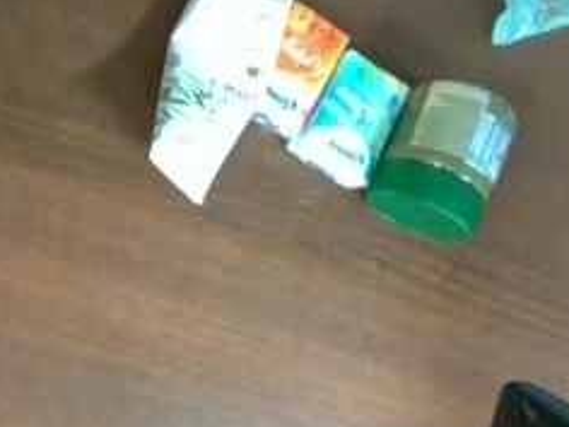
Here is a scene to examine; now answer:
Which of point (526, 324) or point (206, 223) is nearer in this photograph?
point (206, 223)

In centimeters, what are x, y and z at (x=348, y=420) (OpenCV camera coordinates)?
(3.7, 13.1, 52.8)

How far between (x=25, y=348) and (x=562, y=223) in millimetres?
386

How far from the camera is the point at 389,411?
1.774 feet

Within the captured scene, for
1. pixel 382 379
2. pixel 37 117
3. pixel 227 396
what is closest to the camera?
pixel 37 117

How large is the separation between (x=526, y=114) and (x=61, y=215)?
1.125 ft

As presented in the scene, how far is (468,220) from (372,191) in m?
0.057

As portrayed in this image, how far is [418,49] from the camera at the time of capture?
1.875 ft

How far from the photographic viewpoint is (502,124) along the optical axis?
0.519m

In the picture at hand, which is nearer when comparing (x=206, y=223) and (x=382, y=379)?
(x=206, y=223)

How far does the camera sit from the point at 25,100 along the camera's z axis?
1.488ft

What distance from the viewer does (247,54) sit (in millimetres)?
477

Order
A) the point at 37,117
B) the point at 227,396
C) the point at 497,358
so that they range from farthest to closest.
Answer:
the point at 497,358 > the point at 227,396 > the point at 37,117

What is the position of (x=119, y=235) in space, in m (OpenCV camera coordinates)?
(-0.101, 0.014, 0.473)

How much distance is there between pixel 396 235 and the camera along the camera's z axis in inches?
21.74

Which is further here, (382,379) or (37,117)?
(382,379)

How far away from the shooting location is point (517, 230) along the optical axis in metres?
0.592

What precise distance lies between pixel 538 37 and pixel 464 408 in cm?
27.0

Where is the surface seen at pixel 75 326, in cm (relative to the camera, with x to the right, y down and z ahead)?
(-12.4, 6.8, 45.8)

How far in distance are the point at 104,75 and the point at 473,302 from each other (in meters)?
0.292

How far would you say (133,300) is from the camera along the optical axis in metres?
0.474

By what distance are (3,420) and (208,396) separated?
0.125 meters

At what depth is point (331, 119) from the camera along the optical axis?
506 millimetres
